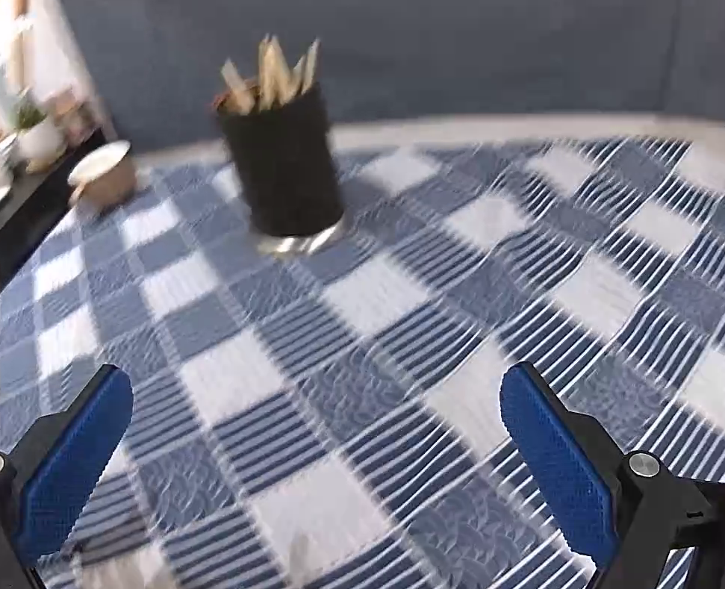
the holder at column 286, row 173 depth value:
421 millimetres
the point at column 503, row 57 depth value:
539 millimetres
the point at column 586, row 325 depth value:
358 millimetres
